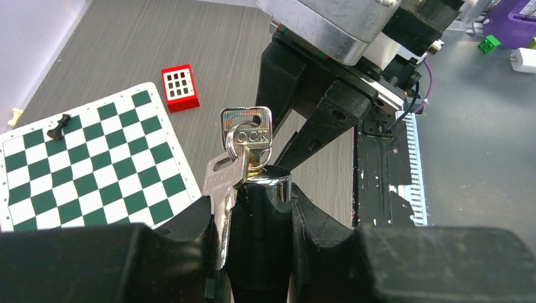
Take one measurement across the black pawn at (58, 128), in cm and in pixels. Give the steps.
Actual span ≈ 5.6 cm
Edges: (51, 138), (70, 116)
Span in the image = √((70 − 51)² + (138 − 116)²) = 29 px
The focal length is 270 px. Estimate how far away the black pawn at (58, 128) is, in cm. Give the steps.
Distance = focal length × actual span ÷ span in the image = 270 × 5.6 ÷ 29 = 52.1 cm
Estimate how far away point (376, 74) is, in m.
0.14
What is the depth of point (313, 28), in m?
0.09
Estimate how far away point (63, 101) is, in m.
0.59
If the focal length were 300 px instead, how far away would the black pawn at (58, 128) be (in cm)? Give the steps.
Distance = focal length × actual span ÷ span in the image = 300 × 5.6 ÷ 29 = 57.9 cm
